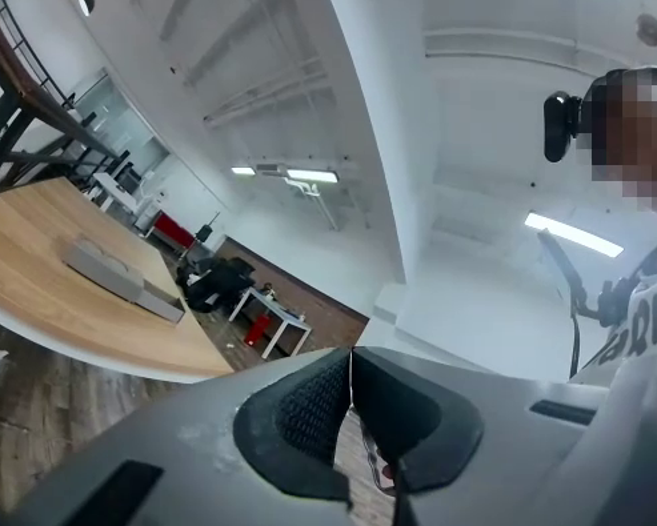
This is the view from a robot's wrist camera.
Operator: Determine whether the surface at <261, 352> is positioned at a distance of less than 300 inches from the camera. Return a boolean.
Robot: true
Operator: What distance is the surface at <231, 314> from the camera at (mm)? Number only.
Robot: 3815
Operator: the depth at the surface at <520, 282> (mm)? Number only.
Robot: 2332
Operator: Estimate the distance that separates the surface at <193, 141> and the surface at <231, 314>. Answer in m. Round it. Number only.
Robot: 4.78
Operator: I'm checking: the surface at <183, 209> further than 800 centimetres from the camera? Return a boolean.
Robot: false
